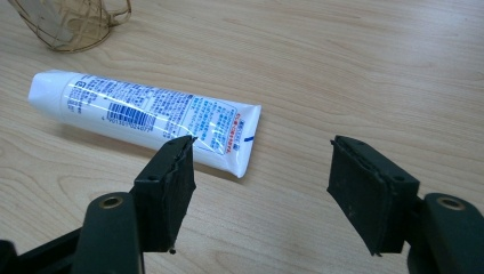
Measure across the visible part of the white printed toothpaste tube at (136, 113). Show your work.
Physical span ≈ 15.1 cm
Endpoints: (31, 88), (252, 142)
Span in the image = √((252 − 31)² + (142 − 88)²) = 228 px
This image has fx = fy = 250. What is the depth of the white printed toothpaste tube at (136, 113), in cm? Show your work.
Depth = focal length × physical span ÷ span in the image = 250 × 15.1 ÷ 228 = 16.6 cm
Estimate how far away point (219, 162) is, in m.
0.158
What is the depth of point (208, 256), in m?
0.137
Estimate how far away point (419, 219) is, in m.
0.064
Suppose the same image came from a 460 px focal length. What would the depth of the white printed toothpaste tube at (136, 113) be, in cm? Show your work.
Depth = focal length × physical span ÷ span in the image = 460 × 15.1 ÷ 228 = 30.5 cm
